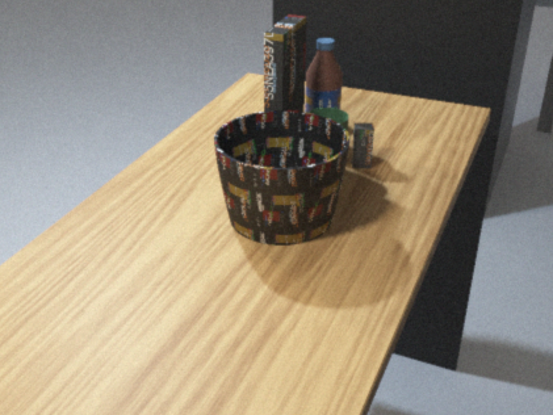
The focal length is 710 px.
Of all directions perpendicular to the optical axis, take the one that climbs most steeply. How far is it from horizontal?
roughly 59°
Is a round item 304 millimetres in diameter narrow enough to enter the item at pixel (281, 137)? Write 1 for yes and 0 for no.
0
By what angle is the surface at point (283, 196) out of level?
roughly 83°
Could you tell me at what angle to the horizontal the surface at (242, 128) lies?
roughly 85°
